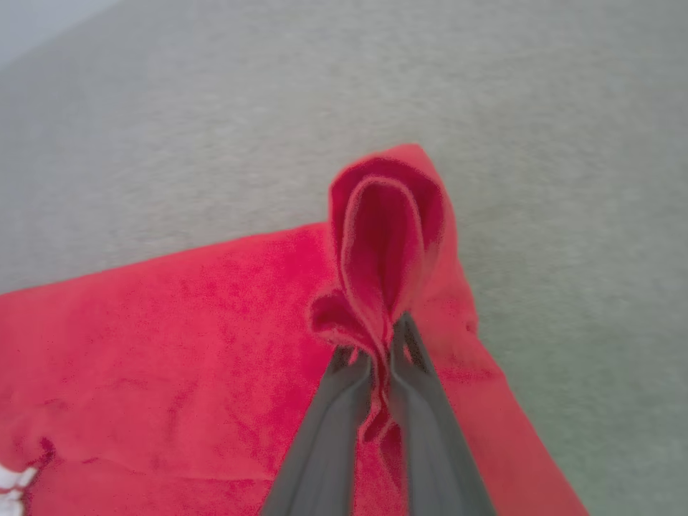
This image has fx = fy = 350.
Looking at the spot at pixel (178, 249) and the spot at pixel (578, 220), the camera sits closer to the spot at pixel (578, 220).
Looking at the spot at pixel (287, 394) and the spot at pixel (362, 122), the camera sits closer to the spot at pixel (287, 394).
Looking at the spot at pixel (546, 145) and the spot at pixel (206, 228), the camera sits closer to the spot at pixel (546, 145).
